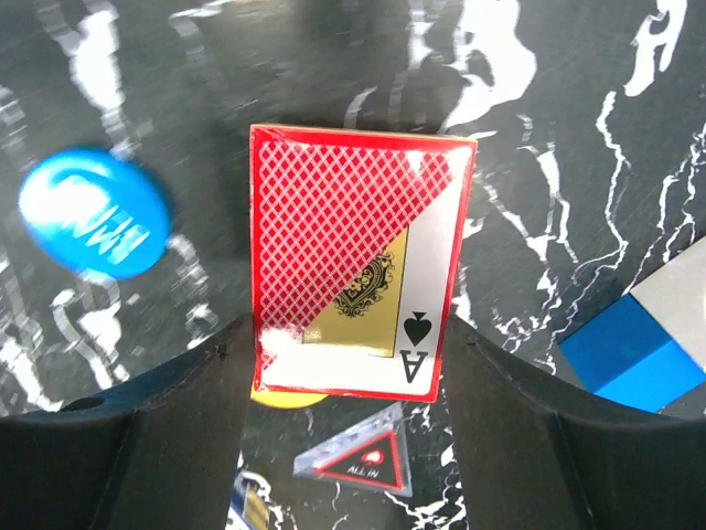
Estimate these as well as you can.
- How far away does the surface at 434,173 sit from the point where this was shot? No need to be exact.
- Its depth is about 5 inches.
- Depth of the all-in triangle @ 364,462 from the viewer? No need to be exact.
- Estimated at 9 inches.
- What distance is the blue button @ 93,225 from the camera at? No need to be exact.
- Maybe 6 inches.
